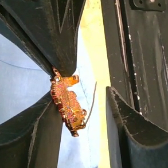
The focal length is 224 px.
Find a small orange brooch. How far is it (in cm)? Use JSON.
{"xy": [66, 100], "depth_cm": 12.8}
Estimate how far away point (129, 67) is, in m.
0.330
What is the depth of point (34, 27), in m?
0.093
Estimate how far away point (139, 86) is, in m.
0.323
